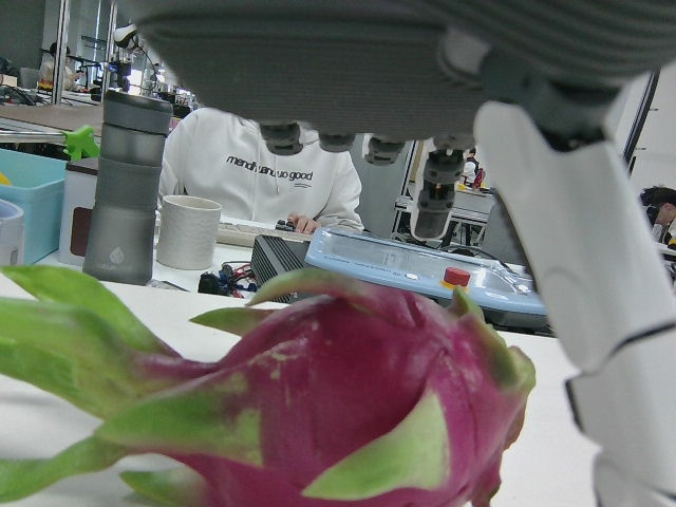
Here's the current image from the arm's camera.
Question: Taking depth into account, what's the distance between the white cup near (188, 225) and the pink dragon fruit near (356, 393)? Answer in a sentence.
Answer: The distance separating the white cup near (188, 225) and the pink dragon fruit near (356, 393) is roughly 59.8cm.

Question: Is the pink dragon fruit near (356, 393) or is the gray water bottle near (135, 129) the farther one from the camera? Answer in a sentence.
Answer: Given the pink dragon fruit near (356, 393) and the gray water bottle near (135, 129), the farther one from the lens is the gray water bottle.

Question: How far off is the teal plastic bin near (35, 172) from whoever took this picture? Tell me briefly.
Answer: The teal plastic bin near (35, 172) sits 74.2cm from the camera.

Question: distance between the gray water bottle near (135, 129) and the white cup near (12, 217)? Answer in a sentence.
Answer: distance from the gray water bottle near (135, 129) to the white cup near (12, 217) is roughly 15.6cm

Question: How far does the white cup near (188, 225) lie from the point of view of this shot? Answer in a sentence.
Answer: From where the picture was taken, the white cup near (188, 225) is about 68.8cm away.

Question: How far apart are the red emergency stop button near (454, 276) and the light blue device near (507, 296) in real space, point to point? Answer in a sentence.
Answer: From the red emergency stop button near (454, 276) to the light blue device near (507, 296) it is 7.3cm.

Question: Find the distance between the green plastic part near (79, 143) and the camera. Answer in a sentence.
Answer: The picture puts the green plastic part near (79, 143) at a depth of 96.5cm.

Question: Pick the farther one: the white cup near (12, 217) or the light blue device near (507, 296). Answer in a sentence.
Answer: Between the light blue device near (507, 296) and the white cup near (12, 217), the one that lies farther from the camera is the light blue device.

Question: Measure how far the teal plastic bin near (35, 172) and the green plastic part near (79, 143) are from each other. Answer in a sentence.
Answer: As the crow flies, the teal plastic bin near (35, 172) to the green plastic part near (79, 143) is 24.8cm.

